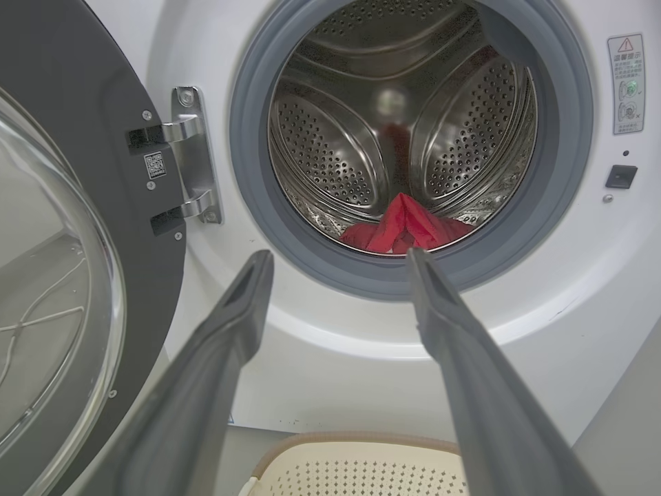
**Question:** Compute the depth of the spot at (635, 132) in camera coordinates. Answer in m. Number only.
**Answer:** 0.280

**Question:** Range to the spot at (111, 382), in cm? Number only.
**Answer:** 22.3

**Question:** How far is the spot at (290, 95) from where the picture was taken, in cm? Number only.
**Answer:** 67.0

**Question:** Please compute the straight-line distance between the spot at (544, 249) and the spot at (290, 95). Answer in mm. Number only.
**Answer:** 536

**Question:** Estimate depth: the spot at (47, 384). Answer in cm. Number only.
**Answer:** 27.4

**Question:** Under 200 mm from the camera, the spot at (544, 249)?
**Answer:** no

